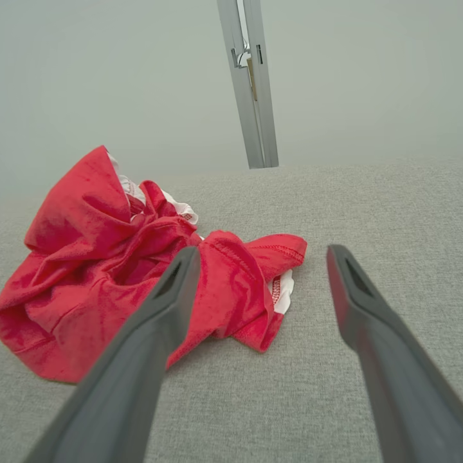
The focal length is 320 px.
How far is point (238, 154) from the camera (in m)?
0.78
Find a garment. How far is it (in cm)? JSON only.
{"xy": [107, 236], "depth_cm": 20.7}
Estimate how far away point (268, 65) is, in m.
0.66
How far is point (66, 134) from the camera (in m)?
0.82
